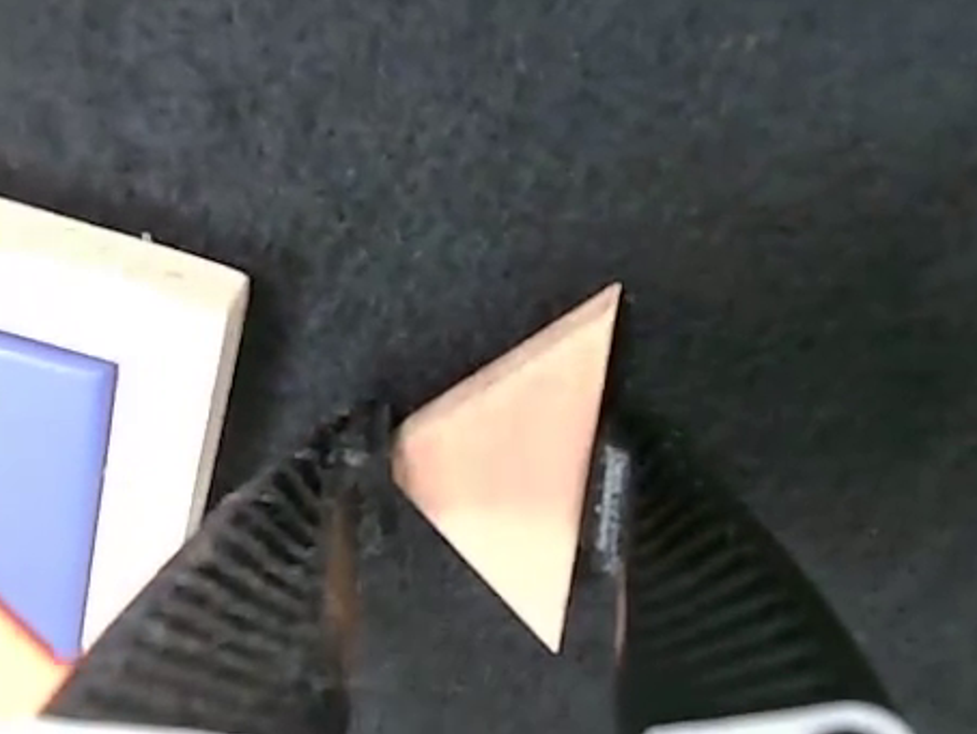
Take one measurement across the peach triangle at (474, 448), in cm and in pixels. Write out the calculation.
Physical span ≈ 2.4 cm
Opposite edges: (395, 435), (587, 468)
Apparent span = √((587 - 395)² + (468 - 435)²) = 195 px
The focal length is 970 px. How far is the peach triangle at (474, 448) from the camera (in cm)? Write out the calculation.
Depth = focal length × physical span / apparent span = 970 × 2.4 / 195 = 11.9 cm
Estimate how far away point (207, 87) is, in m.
0.105
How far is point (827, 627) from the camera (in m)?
0.092
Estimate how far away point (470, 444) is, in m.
0.119
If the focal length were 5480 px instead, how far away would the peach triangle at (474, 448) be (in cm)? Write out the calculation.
Depth = focal length × physical span / apparent span = 5480 × 2.4 / 195 = 67.4 cm
